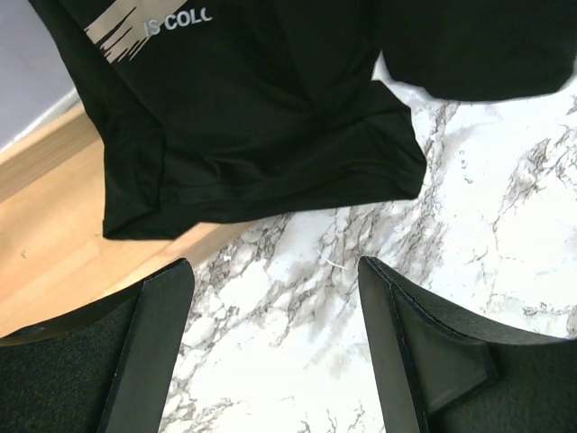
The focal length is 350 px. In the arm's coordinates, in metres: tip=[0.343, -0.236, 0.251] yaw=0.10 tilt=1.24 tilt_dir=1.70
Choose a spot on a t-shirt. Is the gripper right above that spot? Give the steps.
T-shirt: at (235, 110)
Spot straight below the gripper: (304, 318)
Error right in the picture: about -0.058 m
Error up in the picture: about 0.188 m
Picture right, in the arm's axes = (cos(yaw), sin(yaw)) = (cos(0.10), sin(0.10)) = (0.995, 0.100)
Picture up, in the arm's axes = (-sin(yaw), cos(yaw)) = (-0.100, 0.995)
Move = error right * picture right + error up * picture up = -0.058 * (0.995, 0.100) + 0.188 * (-0.100, 0.995) = (-0.077, 0.181) m
Goal = tip + move = (0.343, -0.236) + (-0.077, 0.181) = (0.266, -0.055) m
Length of the move = sqrt((-0.077)^2 + 0.181^2) = 0.197 m
Lined up (within 0.02 m)? 0.197 >= 0.02, so no
